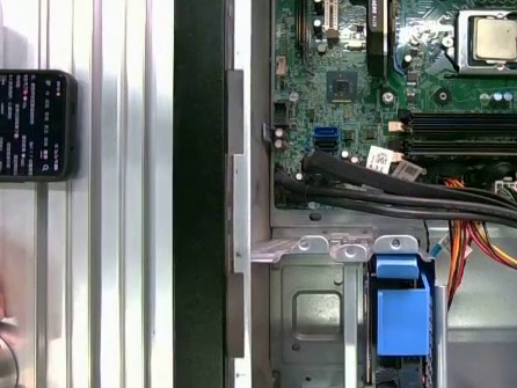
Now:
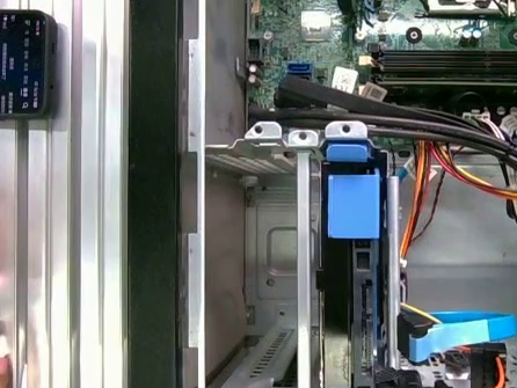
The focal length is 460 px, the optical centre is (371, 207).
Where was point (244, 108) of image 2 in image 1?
[269, 171]
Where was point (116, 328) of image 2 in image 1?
out of view
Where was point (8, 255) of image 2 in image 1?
[27, 314]
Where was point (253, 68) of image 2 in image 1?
[279, 133]
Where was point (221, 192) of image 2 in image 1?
hidden
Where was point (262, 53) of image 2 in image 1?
[288, 116]
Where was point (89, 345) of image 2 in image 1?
out of view
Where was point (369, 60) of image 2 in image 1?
[399, 126]
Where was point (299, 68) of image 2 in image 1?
[326, 132]
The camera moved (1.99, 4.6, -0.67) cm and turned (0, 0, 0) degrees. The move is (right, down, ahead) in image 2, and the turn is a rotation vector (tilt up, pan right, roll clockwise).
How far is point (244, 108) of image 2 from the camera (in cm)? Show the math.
Match in image 1: (269, 171)
Lens distortion: small
Corrected for the turn = (269, 171) rotated by (0, 0, 0) degrees = (269, 171)
Disparity in y = 171 - 108 = 63 px
Pixels from centre = 171 - 207 = -36 px
Depth = (focal length * move down - pixels from centre * move ahead) / disparity = (460 * 4.6 - (-36) * (-0.67)) / 63 = (2116 - 24.12) / 63 = 2091.88 / 63 = 33.2 cm
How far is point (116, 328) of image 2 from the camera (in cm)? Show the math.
Match in image 1: out of view, so can't triangulate
Depth ≈ 34.3 cm
